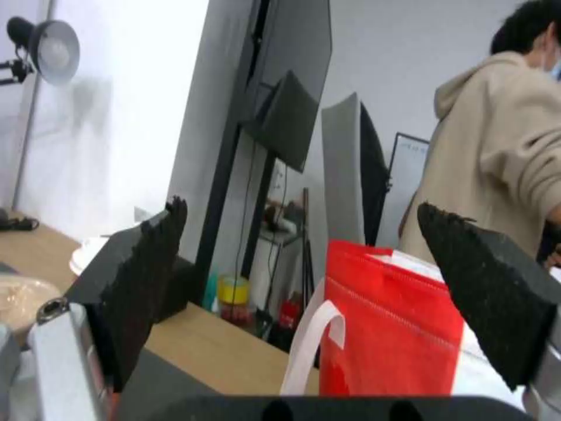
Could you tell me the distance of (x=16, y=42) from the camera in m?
0.699

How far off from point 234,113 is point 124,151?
33.1 cm

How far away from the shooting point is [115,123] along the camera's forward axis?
82.8cm

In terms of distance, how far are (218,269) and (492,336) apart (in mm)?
1118

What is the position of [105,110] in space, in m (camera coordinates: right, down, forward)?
(-0.521, -0.220, 0.835)

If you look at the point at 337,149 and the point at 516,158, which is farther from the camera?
the point at 337,149

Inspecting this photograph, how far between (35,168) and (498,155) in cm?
132.3

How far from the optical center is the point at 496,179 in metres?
0.724

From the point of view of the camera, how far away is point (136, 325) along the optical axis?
0.087m

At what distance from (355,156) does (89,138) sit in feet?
3.829

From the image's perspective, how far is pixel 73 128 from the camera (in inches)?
33.86

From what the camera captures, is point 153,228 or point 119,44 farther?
point 119,44

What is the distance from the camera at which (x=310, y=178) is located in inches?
103.87

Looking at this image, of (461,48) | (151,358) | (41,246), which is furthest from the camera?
(461,48)

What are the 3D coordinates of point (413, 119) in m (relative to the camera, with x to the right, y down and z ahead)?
(1.131, -0.578, 2.432)

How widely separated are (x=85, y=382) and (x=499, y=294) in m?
0.107

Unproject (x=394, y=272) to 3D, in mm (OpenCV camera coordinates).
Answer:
(82, 34, 206)

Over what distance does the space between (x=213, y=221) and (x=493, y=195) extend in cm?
80.9

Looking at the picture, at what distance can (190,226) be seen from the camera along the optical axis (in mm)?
970

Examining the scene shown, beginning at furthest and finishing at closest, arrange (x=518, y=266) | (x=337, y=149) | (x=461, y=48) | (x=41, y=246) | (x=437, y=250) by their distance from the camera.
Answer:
1. (x=461, y=48)
2. (x=337, y=149)
3. (x=41, y=246)
4. (x=437, y=250)
5. (x=518, y=266)

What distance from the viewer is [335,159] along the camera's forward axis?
1696 millimetres

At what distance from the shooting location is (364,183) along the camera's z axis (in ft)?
5.039

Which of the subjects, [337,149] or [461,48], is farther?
[461,48]
